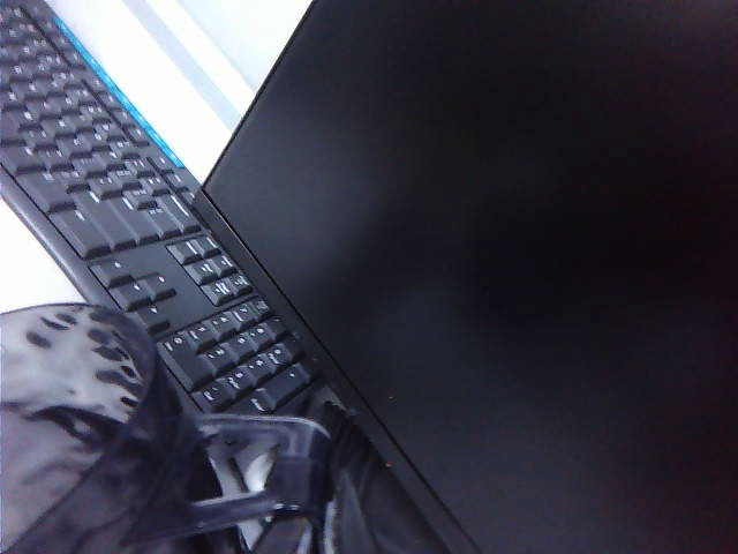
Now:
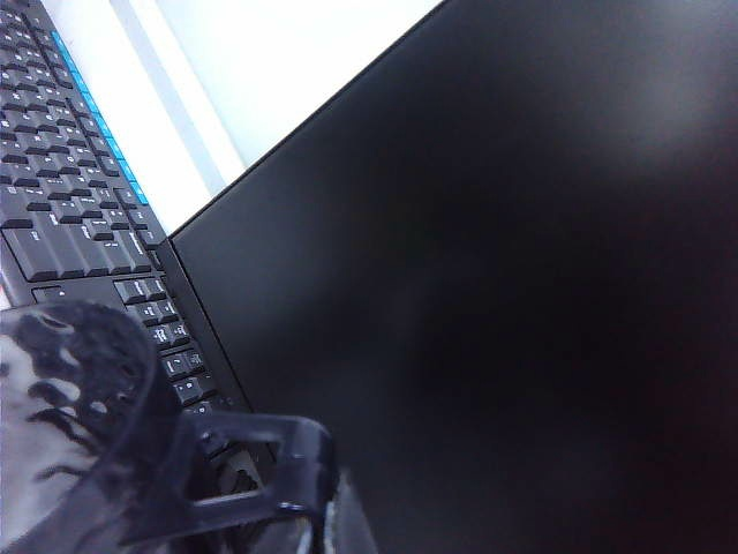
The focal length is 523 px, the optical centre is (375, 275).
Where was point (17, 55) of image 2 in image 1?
[25, 48]
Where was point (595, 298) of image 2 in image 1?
[664, 129]
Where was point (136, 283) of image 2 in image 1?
[188, 243]
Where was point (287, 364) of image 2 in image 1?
[342, 286]
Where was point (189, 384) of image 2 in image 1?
[260, 330]
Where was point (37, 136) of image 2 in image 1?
[62, 122]
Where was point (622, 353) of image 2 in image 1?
[706, 186]
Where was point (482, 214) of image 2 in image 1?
[513, 67]
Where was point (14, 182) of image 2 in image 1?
[49, 169]
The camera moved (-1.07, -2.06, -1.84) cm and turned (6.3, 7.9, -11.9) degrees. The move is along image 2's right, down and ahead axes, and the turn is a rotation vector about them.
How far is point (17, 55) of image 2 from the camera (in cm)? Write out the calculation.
In image 1: (25, 48)
Lens distortion: small
Corrected for the turn = (25, 48) rotated by (-6.3, -7.9, 11.9) degrees = (-14, 17)
Shift in y = 17 - 55 = -38 px
Pixels from centre = 17 - 275 = -258 px
Depth = (focal length * move down - pixels from centre * move ahead) / shift = (523 * (-2.06) - (-258) * (-1.84)) / (-38) = (-1077.38 - 474.72) / (-38) = -1552.1 / (-38) = 40.8 cm
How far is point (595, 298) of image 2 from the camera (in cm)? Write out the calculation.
In image 1: (664, 129)
Lens distortion: small
Corrected for the turn = (664, 129) rotated by (-6.3, -7.9, 11.9) degrees = (588, 246)
Shift in y = 246 - 298 = -52 px
Pixels from centre = 246 - 275 = -29 px
Depth = (focal length * move down - pixels from centre * move ahead) / shift = (523 * (-2.06) - (-29) * (-1.84)) / (-52) = (-1077.38 - 53.36) / (-52) = -1130.74 / (-52) = 21.7 cm
